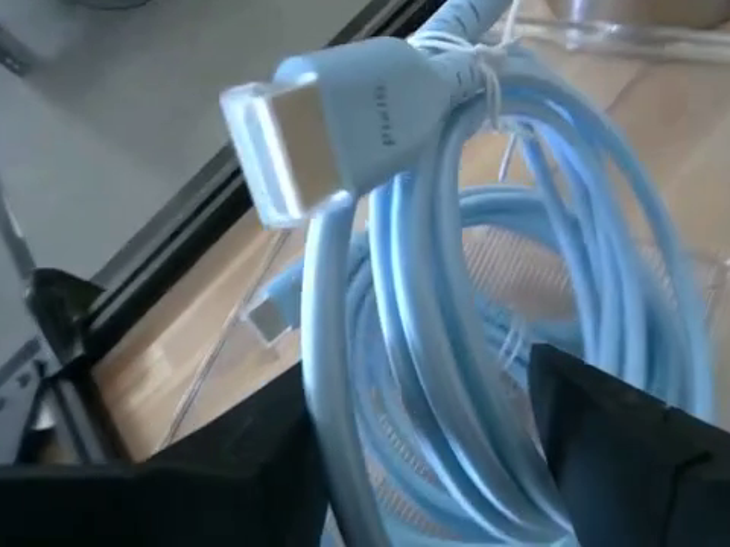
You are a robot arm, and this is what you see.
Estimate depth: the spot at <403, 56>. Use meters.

About 0.077 m from the camera.

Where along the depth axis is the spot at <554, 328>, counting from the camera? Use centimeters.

21.8 cm from the camera.

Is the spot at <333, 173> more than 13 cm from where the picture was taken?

no

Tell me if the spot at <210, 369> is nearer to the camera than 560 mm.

yes

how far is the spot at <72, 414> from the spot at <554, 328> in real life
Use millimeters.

Just about 270 mm.

